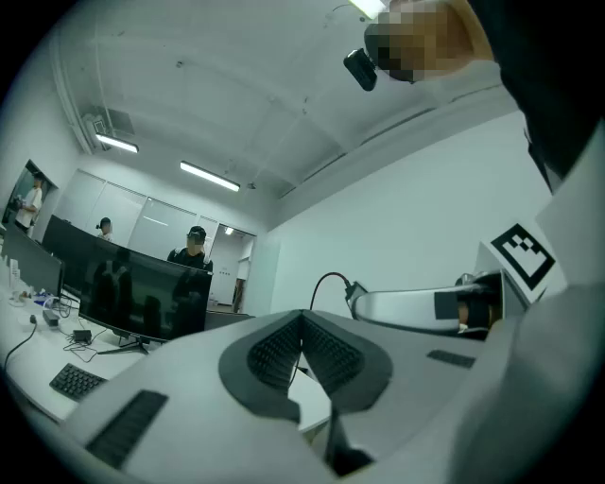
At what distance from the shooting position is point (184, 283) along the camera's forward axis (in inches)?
20.90

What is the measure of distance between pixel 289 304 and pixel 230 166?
3.20 meters

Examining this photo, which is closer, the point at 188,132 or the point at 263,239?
the point at 188,132

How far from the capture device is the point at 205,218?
2.65m

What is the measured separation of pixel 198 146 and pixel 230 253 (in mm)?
2531

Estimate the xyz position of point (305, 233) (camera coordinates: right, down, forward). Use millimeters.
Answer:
(45, -117, 2144)

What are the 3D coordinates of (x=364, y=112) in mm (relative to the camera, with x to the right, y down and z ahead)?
(907, -1887, 1585)

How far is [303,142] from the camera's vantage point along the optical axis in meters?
2.24

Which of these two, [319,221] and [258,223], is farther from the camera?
[258,223]

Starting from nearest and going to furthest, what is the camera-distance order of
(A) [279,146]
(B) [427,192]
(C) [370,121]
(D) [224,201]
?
1. (B) [427,192]
2. (C) [370,121]
3. (A) [279,146]
4. (D) [224,201]

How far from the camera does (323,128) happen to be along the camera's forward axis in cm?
172.2

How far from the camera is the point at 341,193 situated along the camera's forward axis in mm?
1777

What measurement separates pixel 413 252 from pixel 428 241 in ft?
0.48

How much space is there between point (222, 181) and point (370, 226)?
97.16 inches

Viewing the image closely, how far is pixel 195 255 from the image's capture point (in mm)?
1159

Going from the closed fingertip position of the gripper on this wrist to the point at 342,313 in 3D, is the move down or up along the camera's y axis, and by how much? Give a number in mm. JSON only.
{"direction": "down", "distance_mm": 661}

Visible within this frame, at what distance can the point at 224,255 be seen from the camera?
10.183 feet

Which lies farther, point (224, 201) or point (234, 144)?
point (224, 201)

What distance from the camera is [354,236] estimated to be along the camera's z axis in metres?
1.45

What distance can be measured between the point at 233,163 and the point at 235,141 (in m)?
0.65

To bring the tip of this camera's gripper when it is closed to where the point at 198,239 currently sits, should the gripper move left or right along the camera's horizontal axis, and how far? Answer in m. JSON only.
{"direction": "left", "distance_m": 0.949}

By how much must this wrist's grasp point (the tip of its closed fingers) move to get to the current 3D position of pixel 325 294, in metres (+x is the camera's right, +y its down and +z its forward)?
(0.246, 0.547, 1.412)

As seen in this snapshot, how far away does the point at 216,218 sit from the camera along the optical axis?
2.78 m

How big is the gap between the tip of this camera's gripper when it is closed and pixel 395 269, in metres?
1.20

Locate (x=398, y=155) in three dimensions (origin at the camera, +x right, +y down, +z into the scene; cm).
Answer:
(124.3, -111.1, 148.8)

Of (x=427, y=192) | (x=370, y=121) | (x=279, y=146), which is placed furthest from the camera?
(x=279, y=146)

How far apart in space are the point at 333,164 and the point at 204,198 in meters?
2.73
